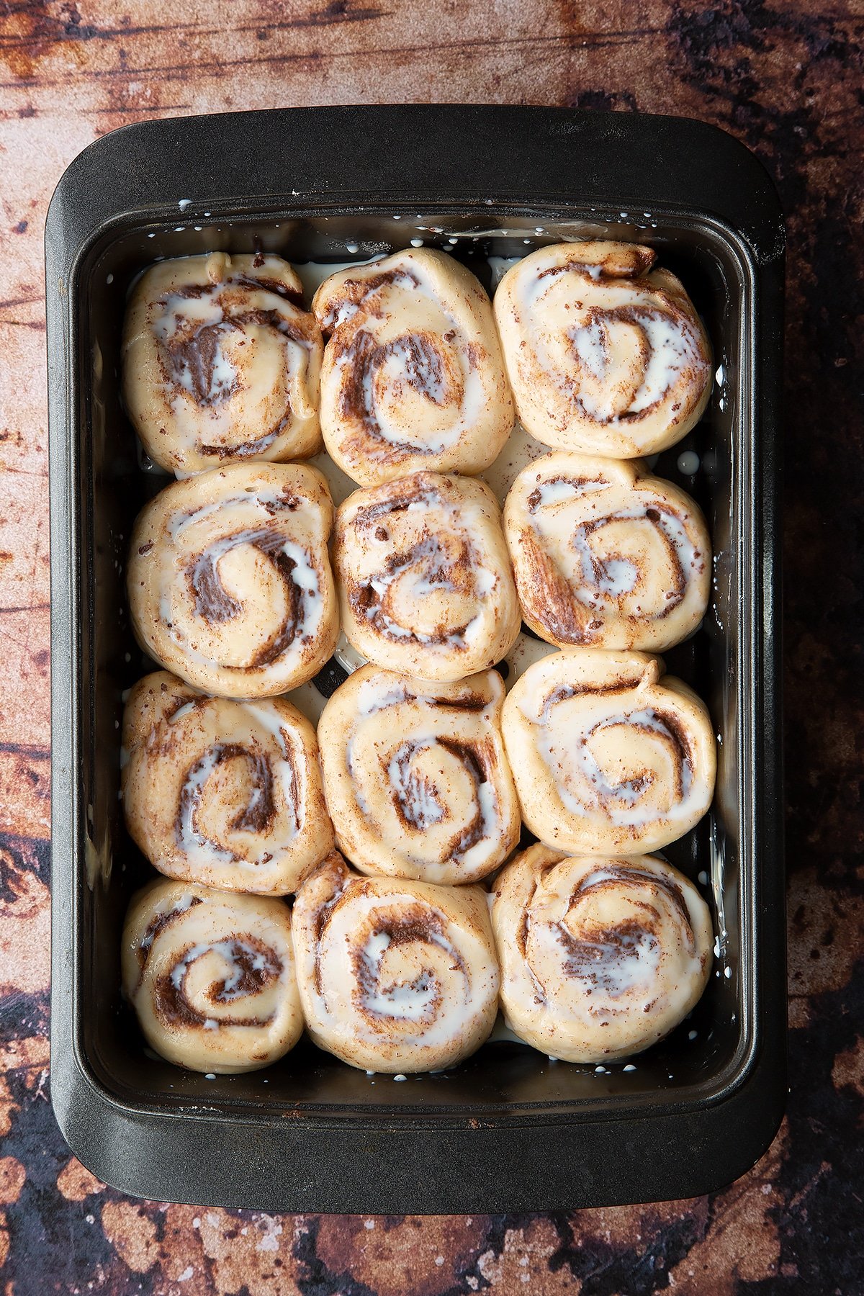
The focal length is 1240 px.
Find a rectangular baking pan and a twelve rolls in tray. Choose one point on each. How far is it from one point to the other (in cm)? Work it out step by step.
Rectangular baking pan: pixel (729, 659), depth ≈ 44.5 cm
Twelve rolls in tray: pixel (426, 659), depth ≈ 44.6 cm
Difference in the image plane ≈ 10.9 cm
Depth difference = 44.6 − 44.5 = 0.1 cm
Straight-line distance = √(difference in the image plane² + depth difference²) = √(10.9² + 0.1²) = 10.9 cm
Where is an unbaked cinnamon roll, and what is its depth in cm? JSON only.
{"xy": [411, 369], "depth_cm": 44.6}
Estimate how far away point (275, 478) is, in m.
0.452
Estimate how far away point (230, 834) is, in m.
0.454
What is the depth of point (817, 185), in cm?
49.4
